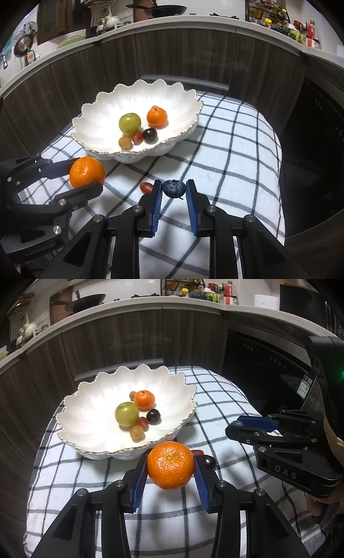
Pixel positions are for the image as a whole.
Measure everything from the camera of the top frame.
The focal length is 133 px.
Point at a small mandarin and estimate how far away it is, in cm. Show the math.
Location: (157, 116)
Opposite edges: (148, 110), (164, 124)
Size in pixels = sqrt((164 - 148)^2 + (124 - 110)^2) = 21 px
Physical size: about 4.5 cm
Distance = focal length * physical size / size in pixels = 133 * 4.5 / 21 = 28.5 cm
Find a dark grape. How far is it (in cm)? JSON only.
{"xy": [150, 134], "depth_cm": 24.3}
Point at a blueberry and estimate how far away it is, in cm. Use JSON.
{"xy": [173, 188], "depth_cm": 10.9}
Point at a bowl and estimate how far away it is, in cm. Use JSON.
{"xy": [103, 107], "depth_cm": 30.9}
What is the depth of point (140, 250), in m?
0.13
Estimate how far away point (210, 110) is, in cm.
34.0
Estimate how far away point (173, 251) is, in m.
0.13
